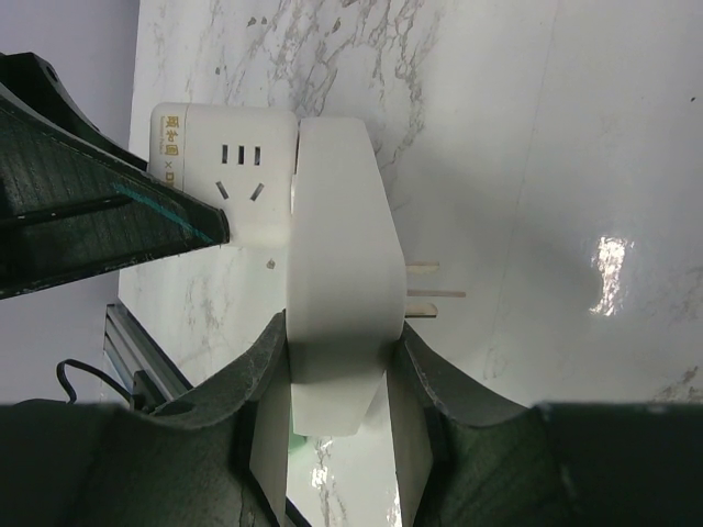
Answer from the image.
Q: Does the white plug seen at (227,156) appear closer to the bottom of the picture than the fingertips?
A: no
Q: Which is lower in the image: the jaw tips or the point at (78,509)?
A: the point at (78,509)
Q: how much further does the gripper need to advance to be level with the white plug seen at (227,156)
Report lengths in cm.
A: 6.0 centimeters
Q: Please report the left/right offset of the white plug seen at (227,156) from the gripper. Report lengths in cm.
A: 4.5 centimeters left
